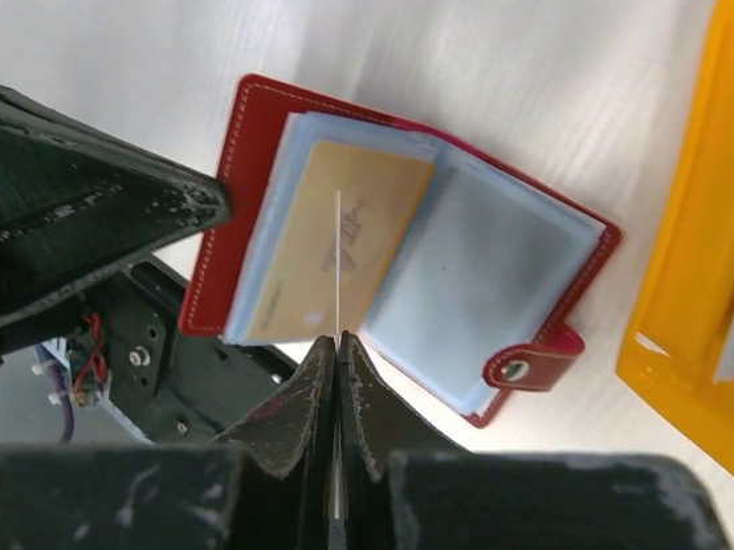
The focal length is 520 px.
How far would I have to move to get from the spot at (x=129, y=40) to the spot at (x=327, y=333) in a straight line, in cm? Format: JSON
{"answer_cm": 20.3}
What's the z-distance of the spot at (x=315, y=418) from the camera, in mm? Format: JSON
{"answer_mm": 87}
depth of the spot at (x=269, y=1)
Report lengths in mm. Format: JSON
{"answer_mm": 234}
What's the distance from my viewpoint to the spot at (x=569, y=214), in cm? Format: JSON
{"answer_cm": 18.8}
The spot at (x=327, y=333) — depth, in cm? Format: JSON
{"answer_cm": 22.7}
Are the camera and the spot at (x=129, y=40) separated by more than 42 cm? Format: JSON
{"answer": false}
